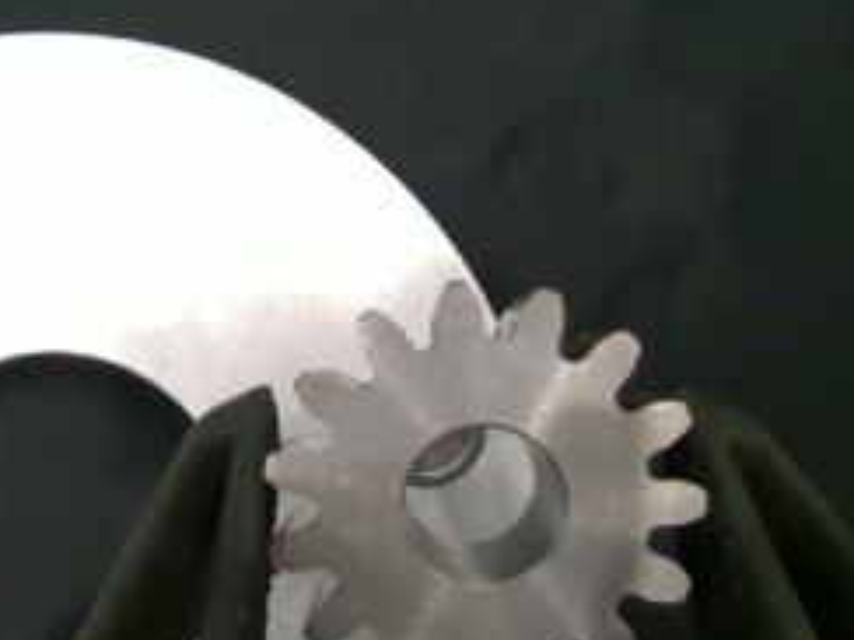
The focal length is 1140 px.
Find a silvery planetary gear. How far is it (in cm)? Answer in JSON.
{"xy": [477, 599], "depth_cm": 10.5}
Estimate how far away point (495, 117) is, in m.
0.161
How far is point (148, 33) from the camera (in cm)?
16.1
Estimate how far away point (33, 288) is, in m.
0.159
